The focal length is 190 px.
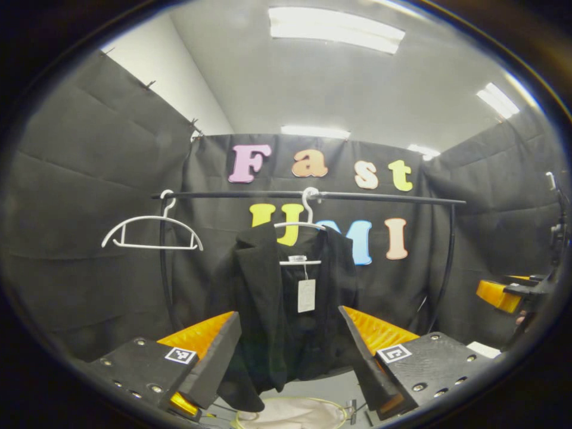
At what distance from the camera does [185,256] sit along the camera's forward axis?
3.518 ft

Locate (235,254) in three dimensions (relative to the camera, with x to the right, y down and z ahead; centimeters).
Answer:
(-8.6, 7.7, 30.8)

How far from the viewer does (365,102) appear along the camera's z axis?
2096mm

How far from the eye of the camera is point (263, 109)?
270.6 centimetres

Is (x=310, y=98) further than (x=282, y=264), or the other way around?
(x=310, y=98)

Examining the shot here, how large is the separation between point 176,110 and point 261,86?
1569 millimetres

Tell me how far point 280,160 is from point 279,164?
36 mm

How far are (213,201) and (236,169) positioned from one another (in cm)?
33.4

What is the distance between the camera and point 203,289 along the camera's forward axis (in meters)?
1.036

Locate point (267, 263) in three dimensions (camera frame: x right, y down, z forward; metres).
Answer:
(-0.032, 0.095, 0.316)

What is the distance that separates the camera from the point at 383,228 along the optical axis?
44.75 inches

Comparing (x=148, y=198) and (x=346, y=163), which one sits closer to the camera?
(x=148, y=198)

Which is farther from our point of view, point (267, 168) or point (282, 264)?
point (267, 168)

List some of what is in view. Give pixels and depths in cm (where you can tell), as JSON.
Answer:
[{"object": "black garment rail", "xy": [316, 195], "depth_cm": 46.5}, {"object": "white wall", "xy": [167, 77]}]

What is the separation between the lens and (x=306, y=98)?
2312 millimetres

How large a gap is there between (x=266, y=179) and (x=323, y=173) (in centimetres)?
41.1

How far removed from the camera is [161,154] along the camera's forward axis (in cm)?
105.3

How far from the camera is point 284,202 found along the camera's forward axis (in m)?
1.187
